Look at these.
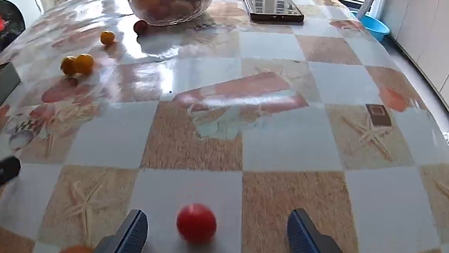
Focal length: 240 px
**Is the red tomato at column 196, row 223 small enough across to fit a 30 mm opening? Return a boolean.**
True

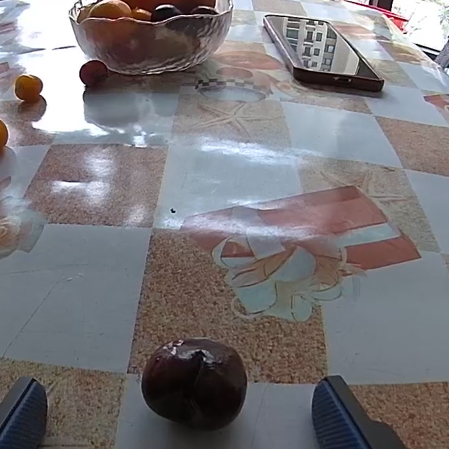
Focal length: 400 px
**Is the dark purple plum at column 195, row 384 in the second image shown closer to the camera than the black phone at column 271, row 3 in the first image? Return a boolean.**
True

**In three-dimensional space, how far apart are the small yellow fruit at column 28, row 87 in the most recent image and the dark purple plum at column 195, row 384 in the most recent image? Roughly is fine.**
232 mm.

